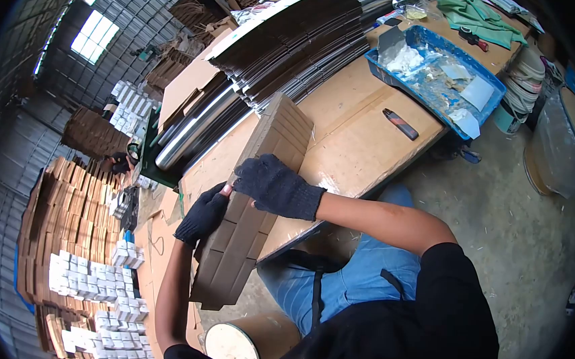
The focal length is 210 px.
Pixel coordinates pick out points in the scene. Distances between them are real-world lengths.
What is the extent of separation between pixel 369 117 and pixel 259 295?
1317mm

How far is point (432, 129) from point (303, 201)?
354mm

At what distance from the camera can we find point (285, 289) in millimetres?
616

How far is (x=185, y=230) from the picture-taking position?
358mm

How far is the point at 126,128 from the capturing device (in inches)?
111.32

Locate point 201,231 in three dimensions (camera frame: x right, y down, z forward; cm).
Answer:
(-17.0, 10.3, 37.5)

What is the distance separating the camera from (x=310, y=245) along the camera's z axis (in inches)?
49.14

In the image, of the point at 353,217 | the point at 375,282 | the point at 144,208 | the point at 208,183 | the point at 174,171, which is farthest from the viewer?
the point at 144,208

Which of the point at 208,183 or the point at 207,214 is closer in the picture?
the point at 207,214

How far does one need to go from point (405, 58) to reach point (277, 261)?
2.734ft

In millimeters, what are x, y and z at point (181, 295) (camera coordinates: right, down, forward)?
(-214, 233, 330)

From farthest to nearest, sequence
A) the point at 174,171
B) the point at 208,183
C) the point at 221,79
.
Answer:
1. the point at 174,171
2. the point at 208,183
3. the point at 221,79

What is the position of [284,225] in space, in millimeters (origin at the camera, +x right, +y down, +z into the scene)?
(-7, 110, 489)

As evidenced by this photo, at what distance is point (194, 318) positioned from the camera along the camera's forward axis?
1401 millimetres

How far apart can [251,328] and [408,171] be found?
1260 mm

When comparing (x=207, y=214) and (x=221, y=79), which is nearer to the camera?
(x=207, y=214)

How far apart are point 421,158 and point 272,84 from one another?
1044mm

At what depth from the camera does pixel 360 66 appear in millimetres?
561

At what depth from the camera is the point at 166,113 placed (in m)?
0.712

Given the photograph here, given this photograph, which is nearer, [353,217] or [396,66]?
[353,217]

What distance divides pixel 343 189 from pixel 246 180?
21.6 cm

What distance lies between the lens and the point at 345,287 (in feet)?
1.717

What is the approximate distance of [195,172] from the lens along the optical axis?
0.771 metres
